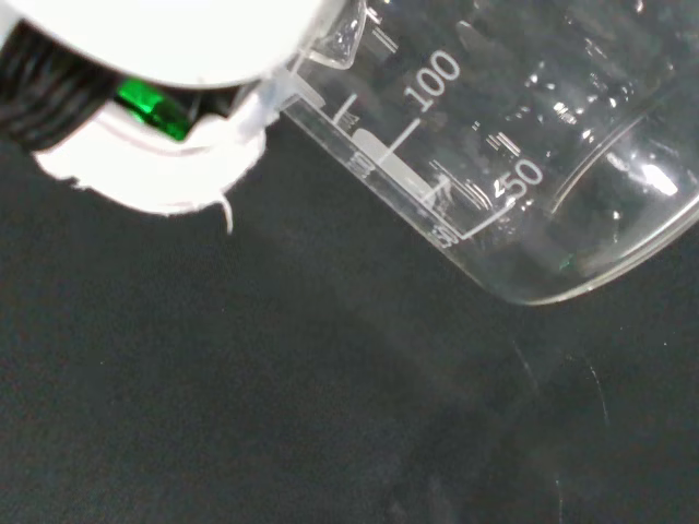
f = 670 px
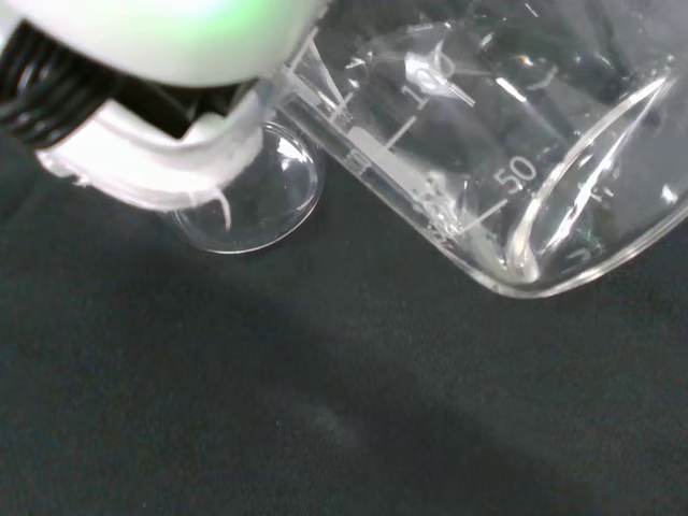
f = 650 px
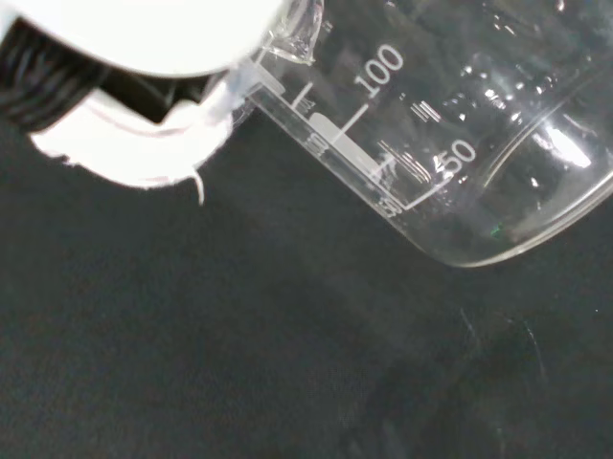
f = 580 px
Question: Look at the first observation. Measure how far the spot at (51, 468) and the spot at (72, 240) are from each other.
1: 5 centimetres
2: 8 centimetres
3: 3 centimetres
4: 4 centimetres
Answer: 2

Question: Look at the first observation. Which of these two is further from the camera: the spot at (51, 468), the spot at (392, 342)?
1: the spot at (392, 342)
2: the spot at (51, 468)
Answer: 1

